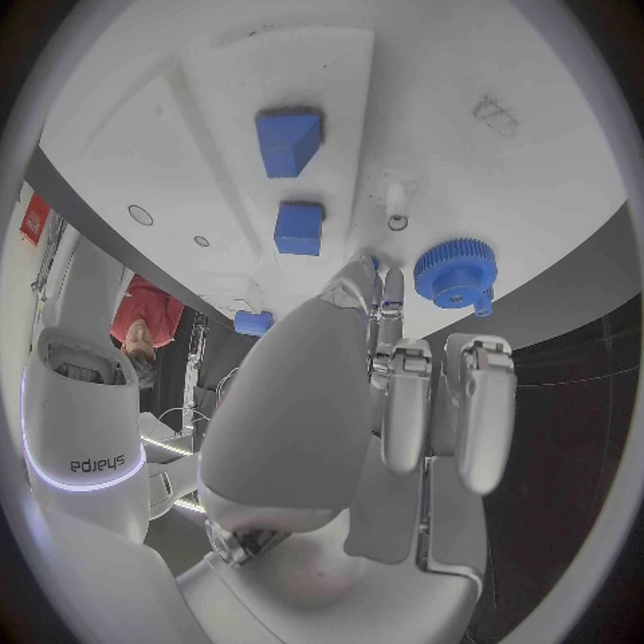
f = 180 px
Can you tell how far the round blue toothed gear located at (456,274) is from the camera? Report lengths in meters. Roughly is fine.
0.09 meters
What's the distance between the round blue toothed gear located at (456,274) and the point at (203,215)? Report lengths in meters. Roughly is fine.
0.16 meters
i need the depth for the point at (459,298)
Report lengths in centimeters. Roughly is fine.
10 centimeters
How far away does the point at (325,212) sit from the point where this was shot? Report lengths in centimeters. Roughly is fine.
8 centimeters
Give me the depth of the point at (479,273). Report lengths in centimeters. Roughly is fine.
9 centimeters
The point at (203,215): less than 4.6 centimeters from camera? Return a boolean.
false
